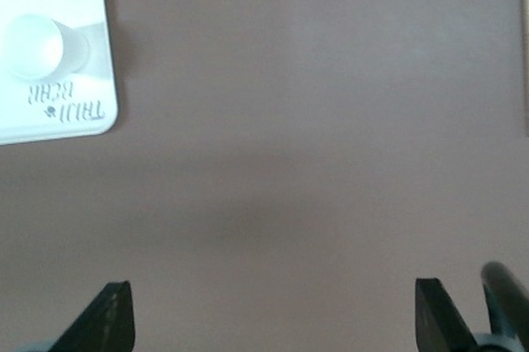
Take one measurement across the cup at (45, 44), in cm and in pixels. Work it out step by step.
Actual size ≈ 7.3 cm
Edges: (45, 16), (45, 78)
Size in the image = 78 − 16 = 62 px
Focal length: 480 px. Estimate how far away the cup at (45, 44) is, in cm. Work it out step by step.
Depth = focal length × actual size ÷ size in the image = 480 × 7.3 ÷ 62 = 56.5 cm
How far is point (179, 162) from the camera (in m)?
0.627
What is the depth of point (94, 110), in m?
0.629
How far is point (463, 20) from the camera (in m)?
0.591
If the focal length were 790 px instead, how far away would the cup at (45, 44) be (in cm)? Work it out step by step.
Depth = focal length × actual size ÷ size in the image = 790 × 7.3 ÷ 62 = 93.0 cm
